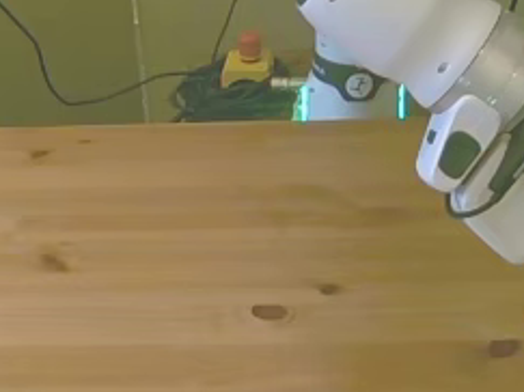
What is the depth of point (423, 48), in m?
0.562
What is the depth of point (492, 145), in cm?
57.4
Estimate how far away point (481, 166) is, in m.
0.583
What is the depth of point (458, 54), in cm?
55.8
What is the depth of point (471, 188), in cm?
58.6
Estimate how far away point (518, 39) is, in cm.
56.2
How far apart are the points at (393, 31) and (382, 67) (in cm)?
3.0
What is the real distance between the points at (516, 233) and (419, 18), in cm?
16.7
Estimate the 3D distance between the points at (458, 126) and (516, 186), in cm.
6.6
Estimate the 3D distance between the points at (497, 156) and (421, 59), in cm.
8.5
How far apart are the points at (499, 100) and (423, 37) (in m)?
0.064
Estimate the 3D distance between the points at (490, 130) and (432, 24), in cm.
8.0
